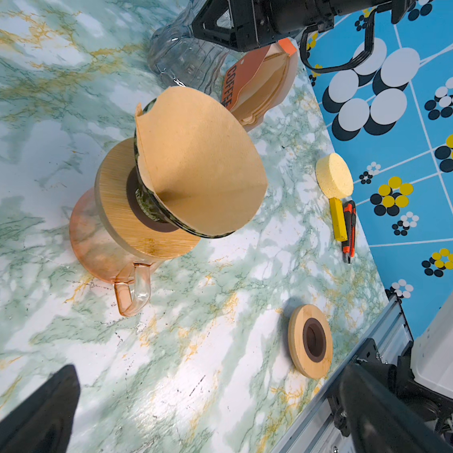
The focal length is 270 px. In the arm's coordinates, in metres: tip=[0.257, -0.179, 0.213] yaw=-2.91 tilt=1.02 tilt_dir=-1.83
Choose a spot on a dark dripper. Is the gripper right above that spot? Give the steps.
Dark dripper: pixel (207, 233)
Where the gripper would land: (69, 357)
Offset right in the image ≈ 0.029 m
Offset up in the image ≈ 0.068 m
Image right, in the arm's axes = (cos(yaw), sin(yaw)) = (cos(-2.91), sin(-2.91)) = (-0.973, -0.230)
Image up, in the arm's axes = (-sin(yaw), cos(yaw)) = (0.230, -0.973)
Move = offset right × image right + offset up × image up = 0.029 × (-0.973, -0.230) + 0.068 × (0.230, -0.973) = (-0.013, -0.073) m
Target = tip + move = (0.257, -0.179) + (-0.013, -0.073) = (0.244, -0.252) m
Distance to move = √((-0.013)² + (-0.073)²) = 0.074 m
Lined up (within 0.02 m)? 0.074 ≥ 0.02, so no
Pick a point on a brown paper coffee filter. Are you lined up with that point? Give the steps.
Brown paper coffee filter: pixel (199, 167)
Where the gripper would land: (69, 357)
Offset right in the image ≈ 0.045 m
Offset up in the image ≈ 0.133 m
Image right, in the arm's axes = (cos(yaw), sin(yaw)) = (cos(-2.91), sin(-2.91)) = (-0.973, -0.230)
Image up, in the arm's axes = (-sin(yaw), cos(yaw)) = (0.230, -0.973)
Move = offset right × image right + offset up × image up = 0.045 × (-0.973, -0.230) + 0.133 × (0.230, -0.973) = (-0.013, -0.140) m
Target = tip + move = (0.257, -0.179) + (-0.013, -0.140) = (0.244, -0.319) m
Distance to move = √((-0.013)² + (-0.140)²) = 0.141 m
Lined up (within 0.02 m)? 0.141 ≥ 0.02, so no
